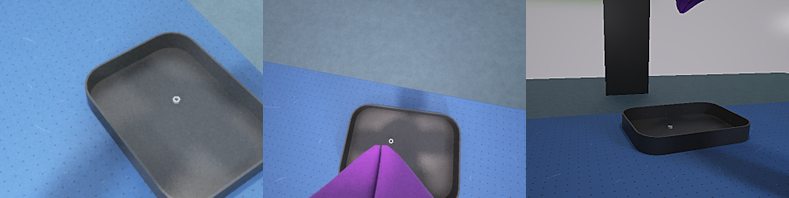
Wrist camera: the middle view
<question>For this image, determine the depth of the tray at (412, 141). Answer in m.</question>
<answer>0.336 m from the camera.</answer>
<question>Give me the depth of point (408, 35). Answer in m.</question>
<answer>It's 1.265 m away.</answer>
<question>what is distance of point (517, 139) to the camera
Answer in m.</question>
<answer>Maybe 0.328 m.</answer>
